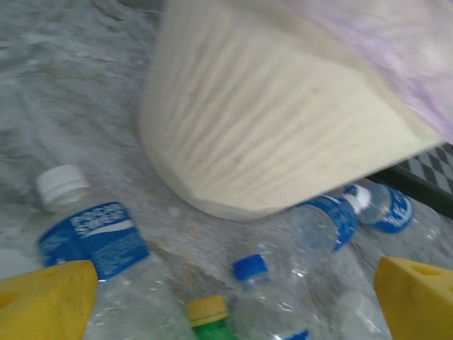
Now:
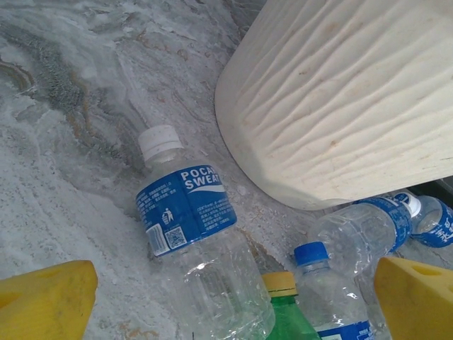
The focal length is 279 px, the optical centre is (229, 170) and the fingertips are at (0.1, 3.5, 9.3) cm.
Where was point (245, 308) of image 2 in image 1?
out of view
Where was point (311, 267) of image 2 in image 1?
[251, 281]
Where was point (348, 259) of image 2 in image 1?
[287, 268]
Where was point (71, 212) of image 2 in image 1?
out of view
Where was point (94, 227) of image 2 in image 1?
out of view
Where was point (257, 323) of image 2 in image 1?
out of view
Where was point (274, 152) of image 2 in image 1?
[192, 172]
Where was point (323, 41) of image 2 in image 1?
[197, 63]
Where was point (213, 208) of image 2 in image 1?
[112, 250]
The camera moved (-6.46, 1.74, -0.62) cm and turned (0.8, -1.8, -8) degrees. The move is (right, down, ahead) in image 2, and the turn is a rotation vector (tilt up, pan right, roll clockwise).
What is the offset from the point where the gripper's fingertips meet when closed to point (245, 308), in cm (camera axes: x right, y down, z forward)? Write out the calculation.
Same point in image 1: out of view, so can't triangulate
Depth by eye: about 17.1 cm
Right of the camera = (x - centre x) * depth / focal length = (245 - 229) * 17.1 / 279 = 1.0 cm
Down from the camera = (y - centre y) * depth / focal length = (308 - 170) * 17.1 / 279 = 8.5 cm
Offset = (right, down, depth) - fingertips = (1.0, 8.5, 17.1) - (0.1, 3.5, 9.3) = (0.9, 5.0, 7.8) cm
Would closing now pinch that exact spot? no
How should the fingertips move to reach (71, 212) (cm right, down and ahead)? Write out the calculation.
Same point in image 1: out of view, so can't triangulate
Depth by eye: about 19.5 cm
Right of the camera: about -11.2 cm
Down from the camera: about 3.0 cm
Offset = (right, down, depth) - fingertips = (-11.2, 3.0, 19.5) - (0.1, 3.5, 9.3) = (-11.3, -0.5, 10.2) cm
Would closing now pinch that exact spot? no
